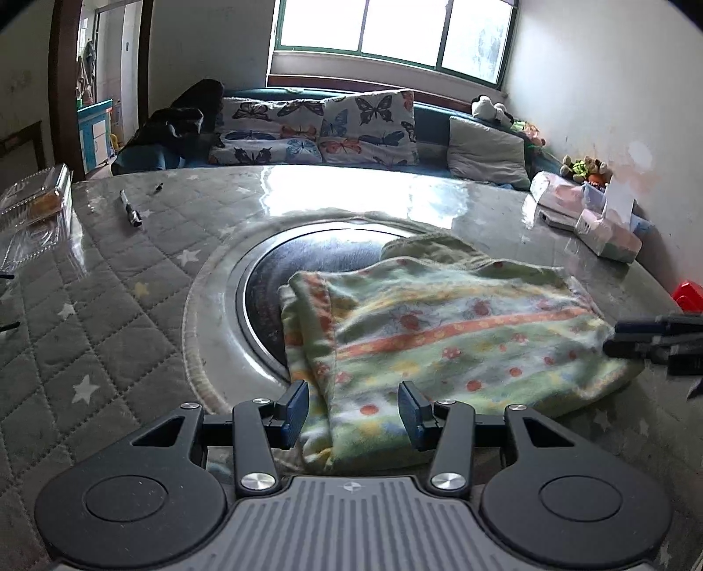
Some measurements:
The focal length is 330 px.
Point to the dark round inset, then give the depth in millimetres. <281, 281>, 278 mm
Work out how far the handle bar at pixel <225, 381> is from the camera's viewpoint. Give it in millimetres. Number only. Handle bar not found.
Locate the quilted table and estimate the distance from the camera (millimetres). <110, 281>, 240 mm
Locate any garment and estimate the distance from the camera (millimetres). <440, 334>, 225 mm
